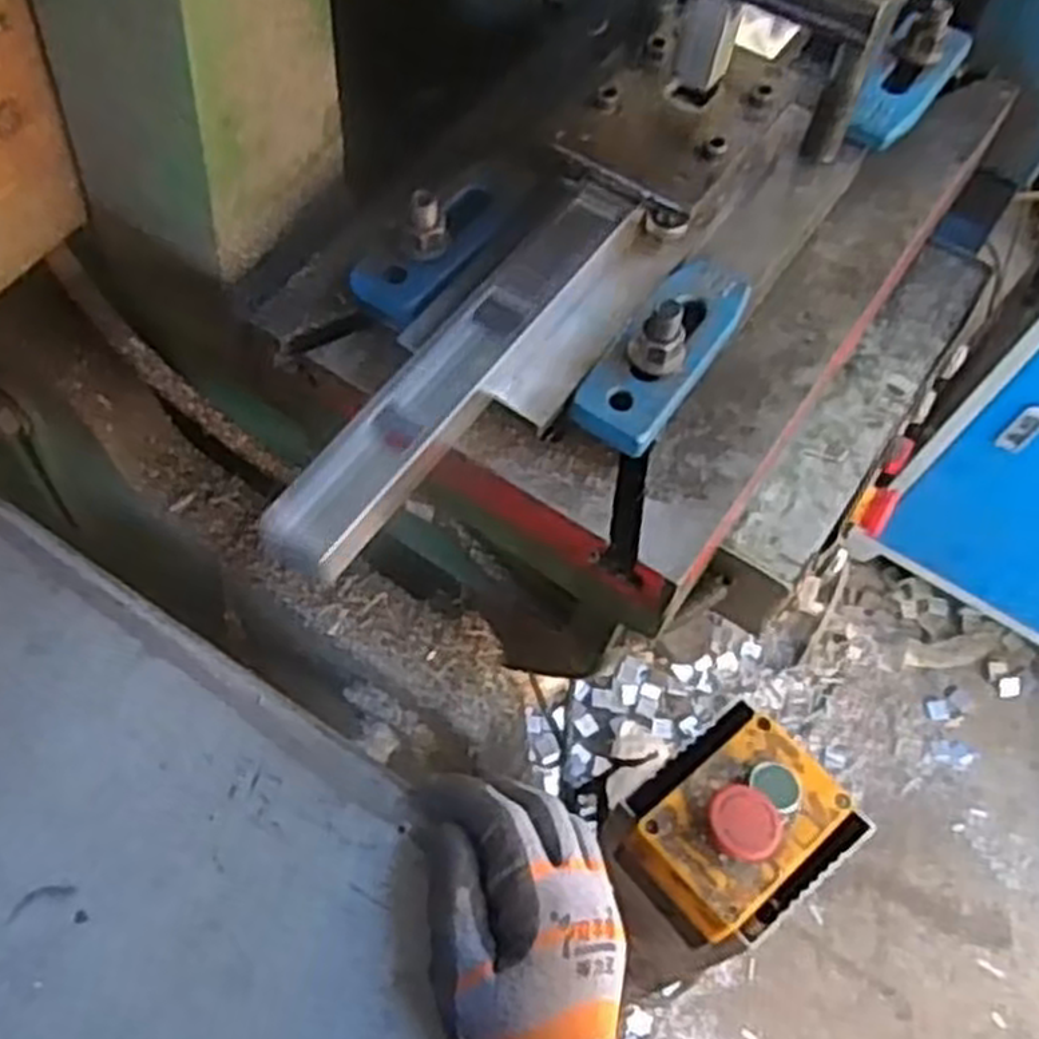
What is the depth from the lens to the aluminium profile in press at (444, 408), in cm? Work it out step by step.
Edge pixels: (623, 199), (285, 562)
Actual size parallel to the image plane: about 27.4 cm
Size in pixels = sqrt((623 - 285)^2 + (562 - 199)^2) = 496 px
Focal length: about 1020 px
Distance = focal length * actual size / size in pixels = 1020 * 27.4 / 496 = 56.3 cm
